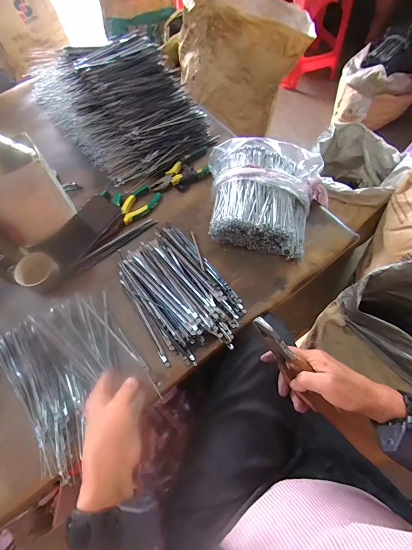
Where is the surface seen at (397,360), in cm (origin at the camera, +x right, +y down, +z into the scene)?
(35.3, 15.9, 53.6)

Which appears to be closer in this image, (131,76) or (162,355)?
(162,355)

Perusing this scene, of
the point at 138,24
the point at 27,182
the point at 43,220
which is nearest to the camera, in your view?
the point at 27,182

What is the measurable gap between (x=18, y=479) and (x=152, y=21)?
5.344 ft

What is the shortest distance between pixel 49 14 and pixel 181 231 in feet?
6.755

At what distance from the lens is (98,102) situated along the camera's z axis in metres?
0.568

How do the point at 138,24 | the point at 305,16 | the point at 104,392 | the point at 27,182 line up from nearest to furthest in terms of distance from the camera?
1. the point at 104,392
2. the point at 27,182
3. the point at 305,16
4. the point at 138,24

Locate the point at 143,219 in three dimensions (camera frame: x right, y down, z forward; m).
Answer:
(-0.126, -0.112, 0.585)

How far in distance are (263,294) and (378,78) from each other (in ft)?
5.121

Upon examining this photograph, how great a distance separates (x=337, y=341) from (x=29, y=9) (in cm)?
230.9

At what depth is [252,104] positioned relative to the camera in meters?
1.073

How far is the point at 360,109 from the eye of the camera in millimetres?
1654

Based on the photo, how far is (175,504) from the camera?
1.274 feet

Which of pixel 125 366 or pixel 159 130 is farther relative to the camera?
pixel 159 130

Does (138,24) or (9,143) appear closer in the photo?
(9,143)

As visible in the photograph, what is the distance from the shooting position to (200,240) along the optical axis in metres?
0.554

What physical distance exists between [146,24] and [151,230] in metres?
1.255

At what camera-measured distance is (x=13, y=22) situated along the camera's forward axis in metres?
1.613

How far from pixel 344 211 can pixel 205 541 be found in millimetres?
900

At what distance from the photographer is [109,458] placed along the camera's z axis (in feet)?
0.916

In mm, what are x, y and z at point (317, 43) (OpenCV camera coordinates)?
(708, -1477, 1849)

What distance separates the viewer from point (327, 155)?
1.103 meters

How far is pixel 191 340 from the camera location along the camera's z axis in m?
0.462
